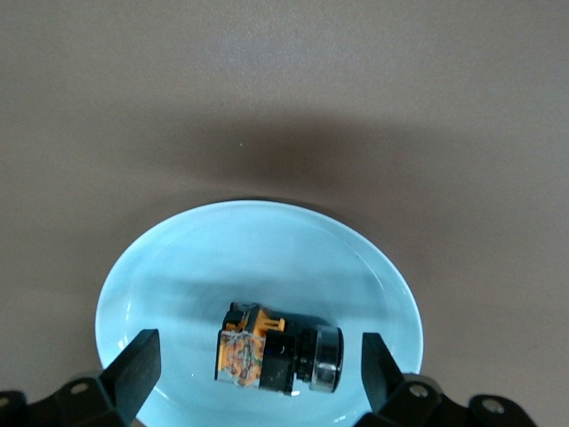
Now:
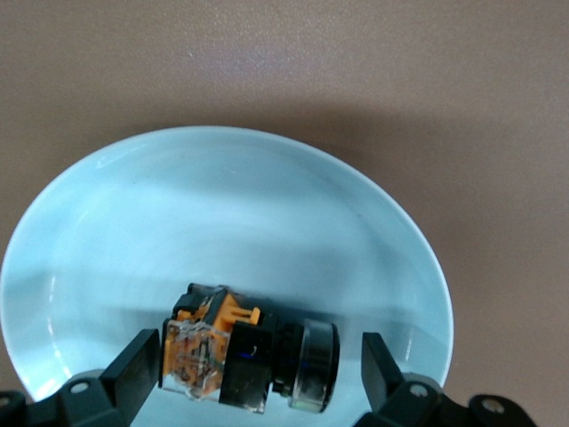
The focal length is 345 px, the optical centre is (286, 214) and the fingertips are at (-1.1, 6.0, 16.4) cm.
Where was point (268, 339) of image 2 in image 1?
[292, 341]
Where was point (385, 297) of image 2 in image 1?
[373, 302]
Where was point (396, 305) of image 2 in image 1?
[380, 306]
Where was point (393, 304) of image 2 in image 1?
[379, 306]
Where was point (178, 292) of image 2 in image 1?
[222, 308]
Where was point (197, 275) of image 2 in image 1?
[237, 295]
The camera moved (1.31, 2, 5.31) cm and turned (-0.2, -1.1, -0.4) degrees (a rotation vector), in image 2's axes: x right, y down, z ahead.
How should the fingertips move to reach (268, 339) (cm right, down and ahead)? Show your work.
Same point in image 1: (292, 341)
Lens distortion: small
With the camera's turn undone = (292, 341) rotated by (0.2, 1.1, 0.4) degrees = (298, 340)
Disparity in x = 298 - 268 = 30 px
Pixels from centre = 298 - 286 = 12 px
Depth = (focal length * move right - pixels from centre * move ahead) / disparity = (345 * 1.31 - 12 * 5.31) / 30 = (451.95 - 63.72) / 30 = 388.23 / 30 = 12.9 cm
Right of the camera = (x - centre x) * depth / focal length = (268 - 286) * 12.9 / 345 = -0.7 cm
Down from the camera = (y - centre y) * depth / focal length = (339 - 214) * 12.9 / 345 = 4.7 cm
Offset = (right, down, depth) - fingertips = (-0.7, 4.7, 12.9) - (-1.1, 6.0, 16.4) = (0.4, -1.3, -3.5) cm
If I closed now, would that point be between the fingertips? maybe
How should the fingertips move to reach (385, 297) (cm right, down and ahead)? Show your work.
Same point in image 1: (373, 302)
Lens distortion: small
With the camera's turn undone = (373, 302) rotated by (0.2, 1.1, 0.4) degrees = (379, 302)
Disparity in x = 379 - 385 = -6 px, too small to triangulate
Estimated depth: about 14.5 cm
Right of the camera = (x - centre x) * depth / focal length = (385 - 286) * 14.5 / 345 = 4.2 cm
Down from the camera = (y - centre y) * depth / focal length = (297 - 214) * 14.5 / 345 = 3.5 cm
Offset = (right, down, depth) - fingertips = (4.2, 3.5, 14.5) - (-1.1, 6.0, 16.4) = (5.3, -2.5, -1.9) cm
If I closed now, would that point be between the fingertips? no
